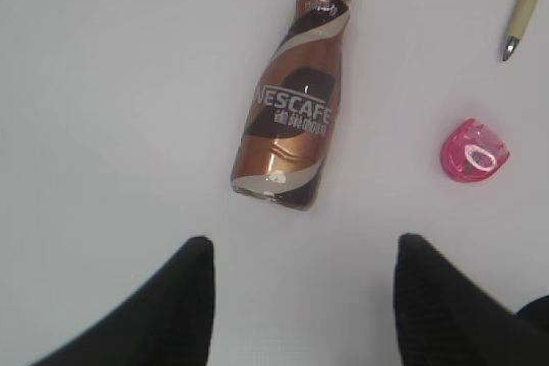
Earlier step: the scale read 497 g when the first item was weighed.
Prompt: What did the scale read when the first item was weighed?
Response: The scale read 497 g.

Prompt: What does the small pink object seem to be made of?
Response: It seems to be made of shiny, translucent plastic.

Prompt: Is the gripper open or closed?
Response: Open

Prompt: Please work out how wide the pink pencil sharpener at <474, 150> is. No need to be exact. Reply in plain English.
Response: Just about 4 cm.

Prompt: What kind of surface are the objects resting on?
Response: A plain, light-coloured flat surface

